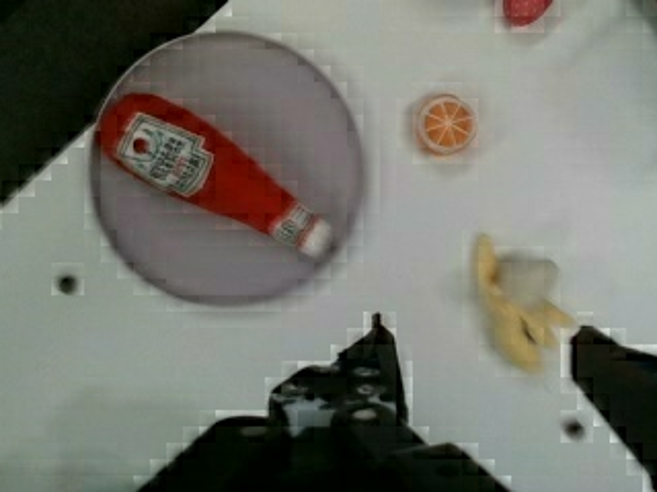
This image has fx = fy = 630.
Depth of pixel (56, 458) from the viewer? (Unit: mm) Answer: 589 mm
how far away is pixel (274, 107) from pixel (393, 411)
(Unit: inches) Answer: 19.7 in
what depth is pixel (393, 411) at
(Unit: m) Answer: 0.113 m
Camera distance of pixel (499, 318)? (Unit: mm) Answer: 589 mm
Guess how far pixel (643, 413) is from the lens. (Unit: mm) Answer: 137 mm
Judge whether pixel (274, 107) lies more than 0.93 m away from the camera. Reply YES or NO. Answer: NO
